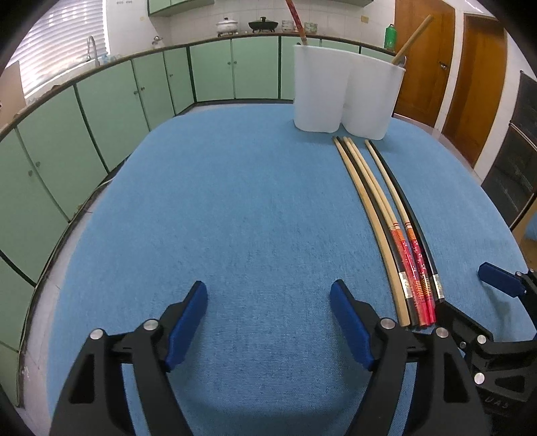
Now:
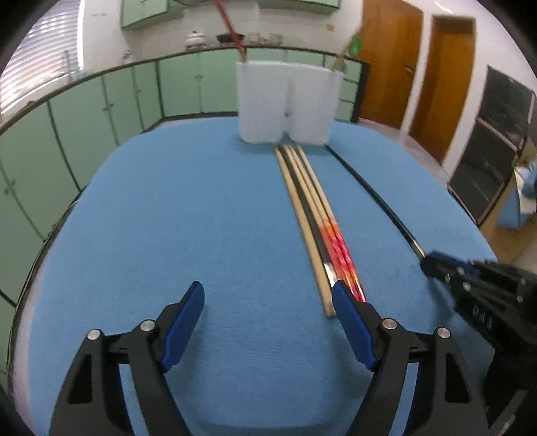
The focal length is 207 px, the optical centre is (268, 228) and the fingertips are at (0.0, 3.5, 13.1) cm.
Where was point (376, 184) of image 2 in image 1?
[428, 185]
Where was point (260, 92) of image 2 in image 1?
[321, 79]
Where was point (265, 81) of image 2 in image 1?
[327, 68]
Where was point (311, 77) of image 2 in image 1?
[373, 68]
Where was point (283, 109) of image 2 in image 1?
[343, 99]
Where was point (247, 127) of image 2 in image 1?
[304, 115]
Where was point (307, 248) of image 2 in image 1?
[381, 251]
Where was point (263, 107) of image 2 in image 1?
[323, 95]
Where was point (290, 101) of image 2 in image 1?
[351, 91]
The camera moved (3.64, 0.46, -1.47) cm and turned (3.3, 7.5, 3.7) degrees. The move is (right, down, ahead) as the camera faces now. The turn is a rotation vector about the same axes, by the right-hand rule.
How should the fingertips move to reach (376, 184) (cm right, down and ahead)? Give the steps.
Match in image 1: (428, 185)
Lens distortion: too large to triangulate
Depth: about 23.9 cm
Right of the camera: about 14.1 cm
Down from the camera: about -5.7 cm
From the fingertips = (right, down, depth) - fingertips = (14.1, -5.7, 23.9) - (0.0, 3.5, 13.1) = (14.1, -9.2, 10.8) cm
Between the fingers? no
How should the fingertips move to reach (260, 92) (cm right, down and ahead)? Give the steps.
Match in image 1: (321, 79)
Lens distortion: too large to triangulate
Depth: about 22.5 cm
Right of the camera: about -1.1 cm
Down from the camera: about -17.6 cm
From the fingertips = (right, down, depth) - fingertips = (-1.1, -17.6, 22.5) - (0.0, 3.5, 13.1) = (-1.1, -21.1, 9.4) cm
Between the fingers? no
